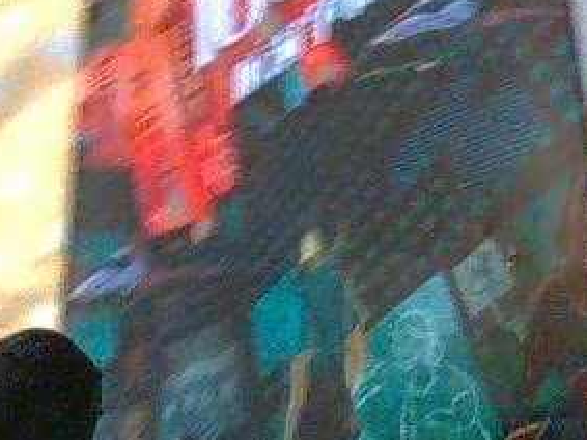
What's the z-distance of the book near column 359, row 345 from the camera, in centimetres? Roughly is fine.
about 12 cm
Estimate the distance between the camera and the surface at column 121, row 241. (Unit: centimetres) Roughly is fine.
about 19 cm
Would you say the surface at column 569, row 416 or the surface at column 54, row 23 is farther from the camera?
the surface at column 54, row 23
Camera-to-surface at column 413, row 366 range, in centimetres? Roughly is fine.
about 11 cm
